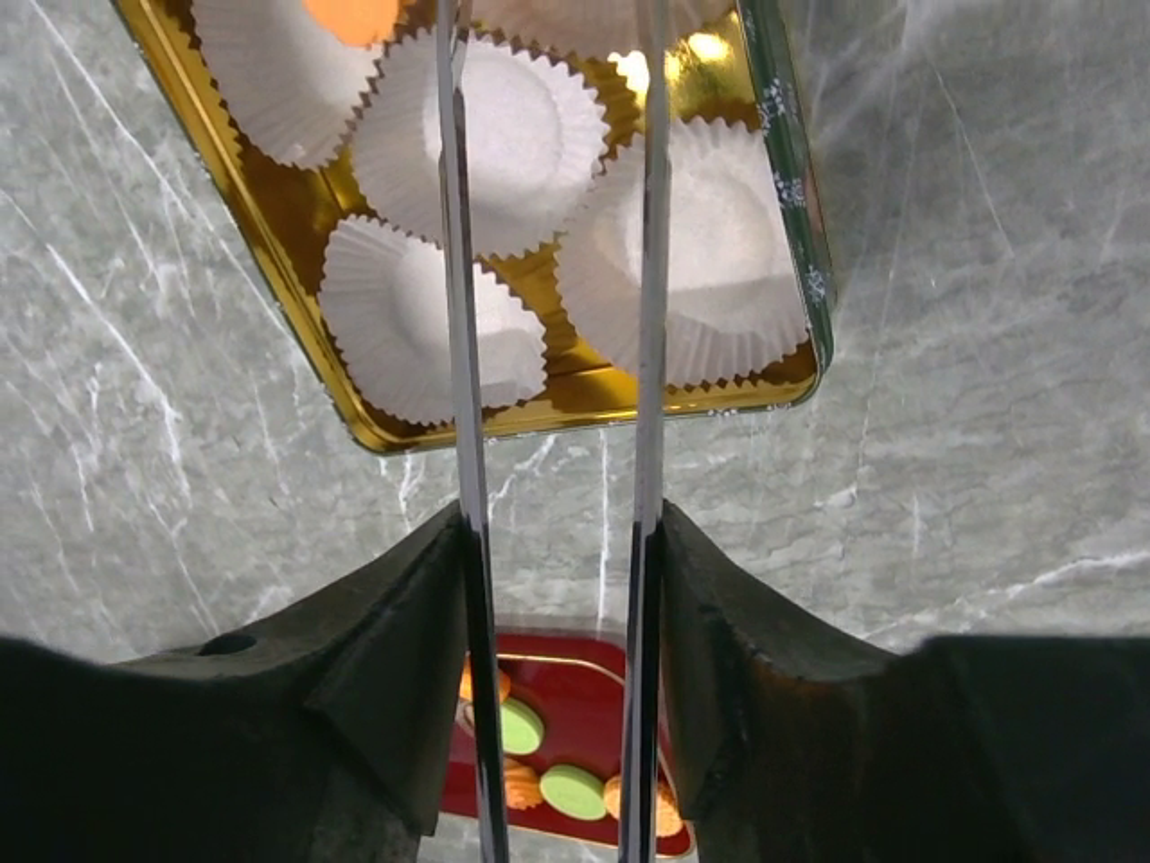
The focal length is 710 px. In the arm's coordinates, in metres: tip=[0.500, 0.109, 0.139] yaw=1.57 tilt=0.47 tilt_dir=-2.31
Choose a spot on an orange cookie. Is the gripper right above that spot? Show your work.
Orange cookie: pixel (521, 781)
Spot straight below the gripper: (680, 333)
Offset right in the picture ≈ -0.086 m
Offset up in the picture ≈ -0.328 m
Picture right, in the arm's axes = (cos(yaw), sin(yaw)) = (cos(1.57), sin(1.57)) = (0.001, 1.000)
Picture up, in the arm's axes = (-sin(yaw), cos(yaw)) = (-1.000, 0.001)
Move = offset right × picture right + offset up × picture up = -0.086 × (0.001, 1.000) + (-0.328) × (-1.000, 0.001) = (0.328, -0.086) m
Target = tip + move = (0.500, 0.109) + (0.328, -0.086) = (0.828, 0.023) m
Distance to move = √(0.328² + (-0.086)²) = 0.339 m
Lined up (within 0.02 m)? 0.339 ≥ 0.02, so no
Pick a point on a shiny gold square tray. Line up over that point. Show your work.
Shiny gold square tray: pixel (728, 72)
Spot straight below the gripper: (680, 333)
Offset right in the picture ≈ 0.010 m
Offset up in the picture ≈ 0.076 m
Picture right, in the arm's axes = (cos(yaw), sin(yaw)) = (cos(1.57), sin(1.57)) = (0.001, 1.000)
Picture up, in the arm's axes = (-sin(yaw), cos(yaw)) = (-1.000, 0.001)
Move = offset right × picture right + offset up × picture up = 0.010 × (0.001, 1.000) + 0.076 × (-1.000, 0.001) = (-0.076, 0.010) m
Target = tip + move = (0.500, 0.109) + (-0.076, 0.010) = (0.424, 0.119) m
Distance to move = √((-0.076)² + 0.010²) = 0.077 m
Lined up before moving (within 0.02 m)? 0.077 ≥ 0.02, so no
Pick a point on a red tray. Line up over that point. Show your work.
Red tray: pixel (565, 675)
Spot straight below the gripper: (680, 333)
Offset right in the picture ≈ -0.055 m
Offset up in the picture ≈ -0.218 m
Picture right, in the arm's axes = (cos(yaw), sin(yaw)) = (cos(1.57), sin(1.57)) = (0.001, 1.000)
Picture up, in the arm's axes = (-sin(yaw), cos(yaw)) = (-1.000, 0.001)
Move = offset right × picture right + offset up × picture up = -0.055 × (0.001, 1.000) + (-0.218) × (-1.000, 0.001) = (0.218, -0.055) m
Target = tip + move = (0.500, 0.109) + (0.218, -0.055) = (0.718, 0.054) m
Distance to move = √(0.218² + (-0.055)²) = 0.225 m
Lined up before moving (within 0.02 m)? 0.225 ≥ 0.02, so no
